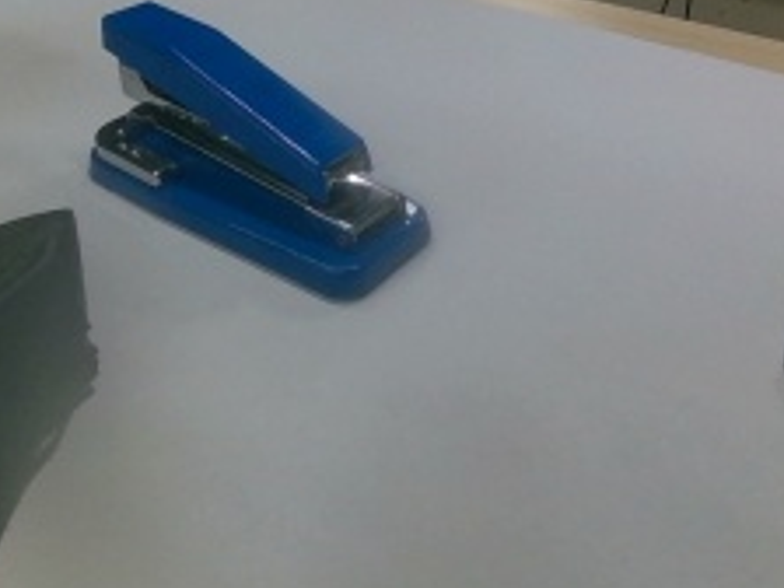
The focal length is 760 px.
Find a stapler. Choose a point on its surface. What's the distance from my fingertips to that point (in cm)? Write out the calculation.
Where the fingertips would meet: pixel (426, 232), depth ~ 11.2 cm
Stapler: pixel (225, 152), depth ~ 26.3 cm
Forward = object depth - fingertip depth = 26.3 - 11.2 = 15.1 cm
Right of the fingertips ~ -5.7 cm
Down from the fingertips ~ -1.9 cm
Straight-line distance = sqrt(forward**2 + right**2 + down**2) = sqrt(15.1**2 + (-5.7)**2 + (-1.9)**2) = 16.3 cm
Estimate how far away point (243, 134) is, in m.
0.246
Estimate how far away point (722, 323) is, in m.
0.221
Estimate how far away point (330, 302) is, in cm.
23.2
